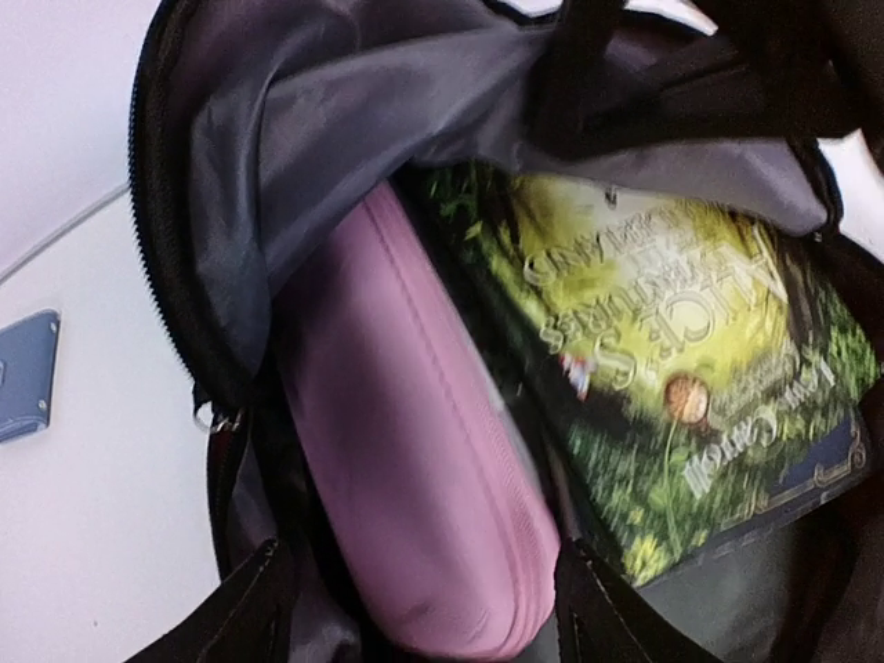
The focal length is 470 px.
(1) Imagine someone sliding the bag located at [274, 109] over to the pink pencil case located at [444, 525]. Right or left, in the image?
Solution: right
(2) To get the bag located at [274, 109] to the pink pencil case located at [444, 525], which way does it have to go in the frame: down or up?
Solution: down
